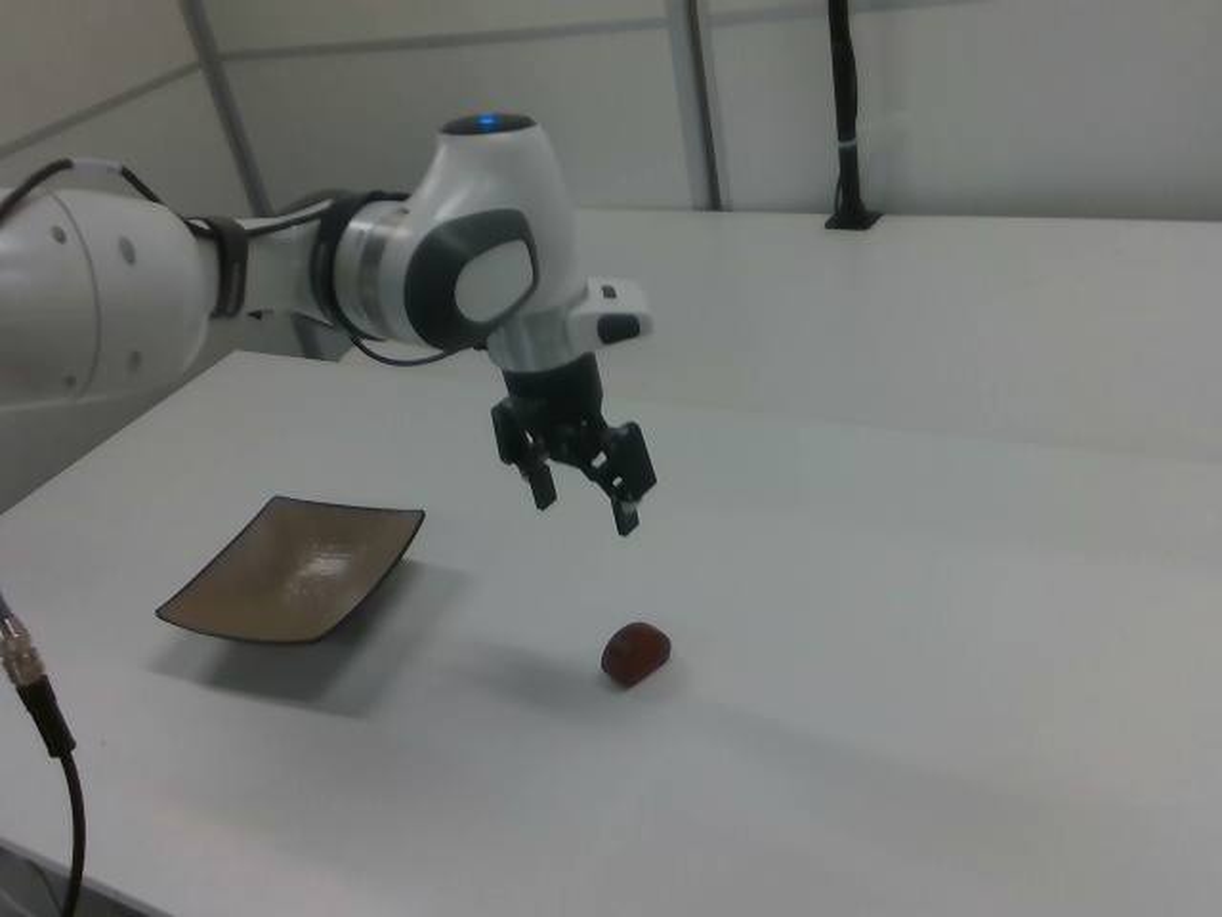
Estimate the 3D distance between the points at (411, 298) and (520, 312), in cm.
11.5
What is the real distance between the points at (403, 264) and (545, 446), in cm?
24.8
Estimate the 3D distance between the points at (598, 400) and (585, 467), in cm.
5.6
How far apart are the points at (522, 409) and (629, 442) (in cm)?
8.7
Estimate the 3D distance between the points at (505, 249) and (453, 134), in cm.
8.9
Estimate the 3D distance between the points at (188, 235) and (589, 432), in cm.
37.3
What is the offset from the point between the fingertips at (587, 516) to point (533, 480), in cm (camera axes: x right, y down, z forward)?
-4.6, -3.1, 0.2
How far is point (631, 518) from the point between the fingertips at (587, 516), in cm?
5.9
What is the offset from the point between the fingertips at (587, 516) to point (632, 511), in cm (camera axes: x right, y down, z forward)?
3.8, -0.7, -4.7
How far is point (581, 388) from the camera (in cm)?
89.3
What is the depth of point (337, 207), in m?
0.81
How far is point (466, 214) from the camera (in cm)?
76.4
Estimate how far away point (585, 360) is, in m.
0.89
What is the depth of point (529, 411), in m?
0.90
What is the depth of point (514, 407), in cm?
91.0
